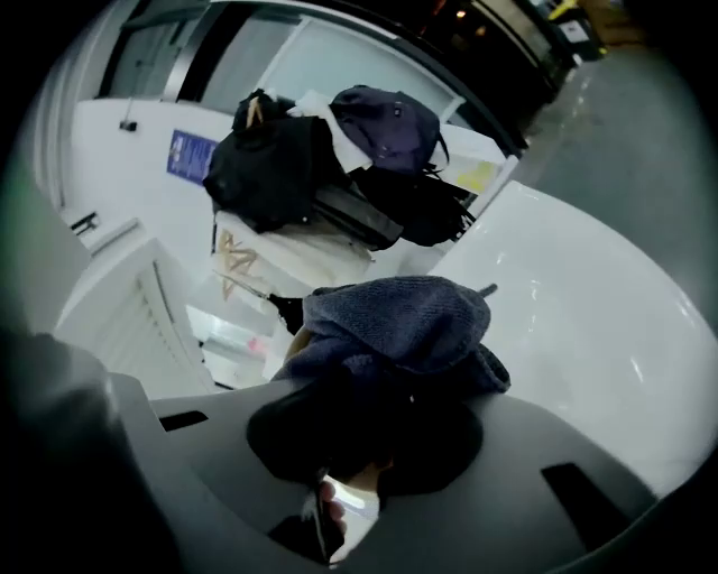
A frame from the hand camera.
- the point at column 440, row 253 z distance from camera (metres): 1.087
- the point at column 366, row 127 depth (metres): 0.428
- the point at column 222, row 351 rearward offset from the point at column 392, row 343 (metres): 0.984
